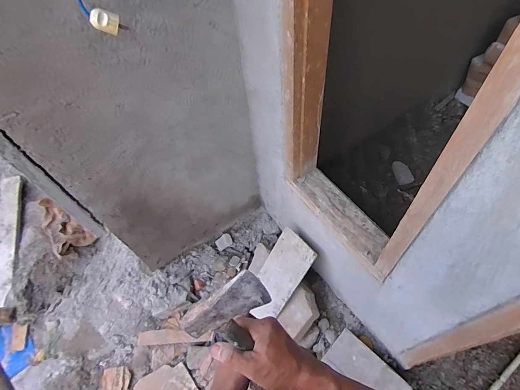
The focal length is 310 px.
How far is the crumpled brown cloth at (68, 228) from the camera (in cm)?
157.6
